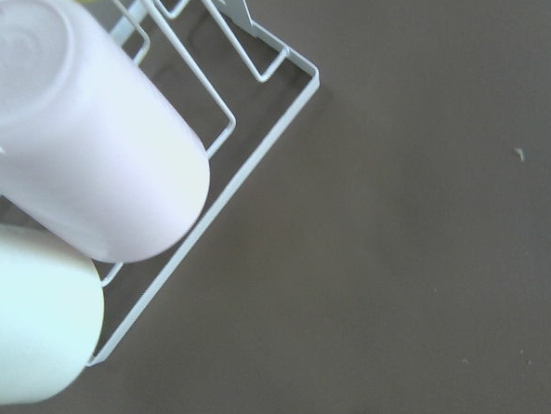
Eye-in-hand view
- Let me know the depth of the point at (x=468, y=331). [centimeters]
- Roughly 22.7 centimeters from the viewpoint.
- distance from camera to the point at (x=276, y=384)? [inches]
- About 9.3 inches from the camera.
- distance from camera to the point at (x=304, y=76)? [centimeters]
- 25.8 centimeters from the camera.
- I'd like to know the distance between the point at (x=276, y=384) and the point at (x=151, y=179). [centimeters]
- Approximately 13.9 centimeters.
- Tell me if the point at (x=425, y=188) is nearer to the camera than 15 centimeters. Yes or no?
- No
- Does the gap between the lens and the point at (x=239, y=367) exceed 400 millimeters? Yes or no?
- No
